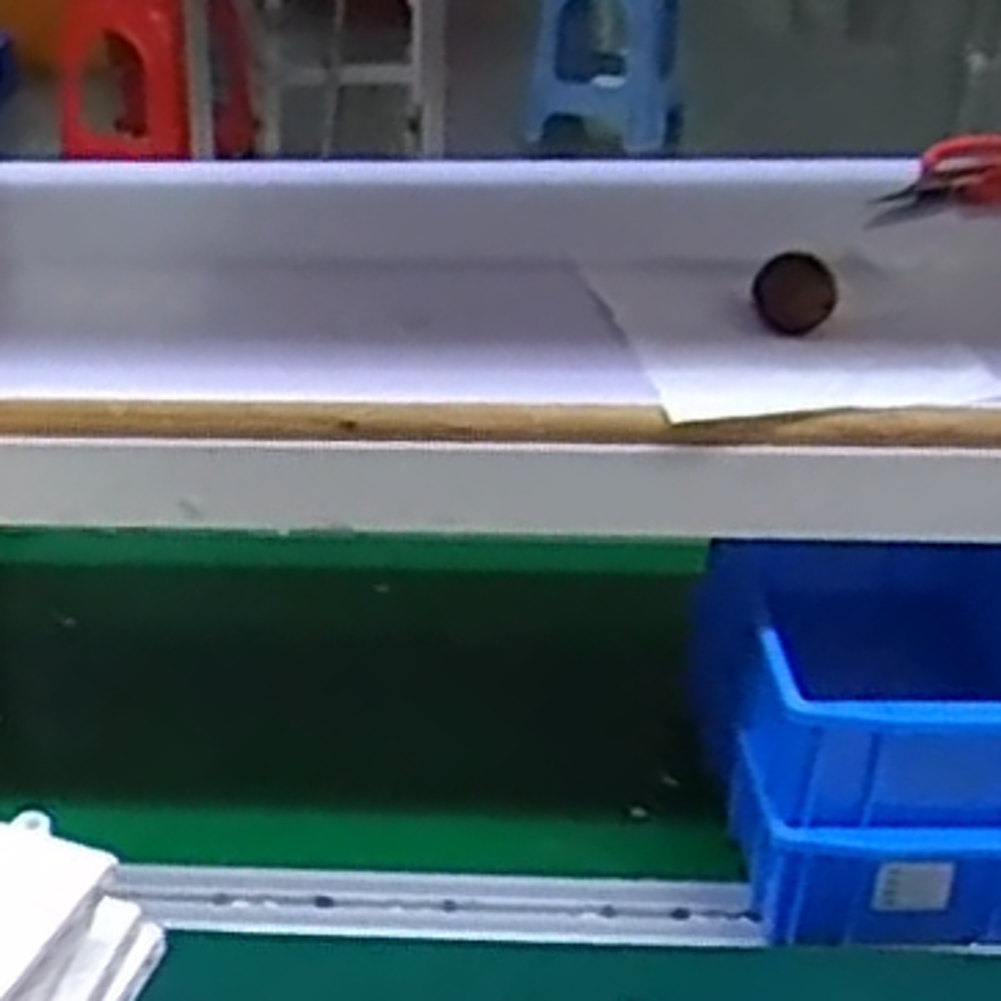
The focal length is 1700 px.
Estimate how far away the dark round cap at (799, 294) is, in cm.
69.5
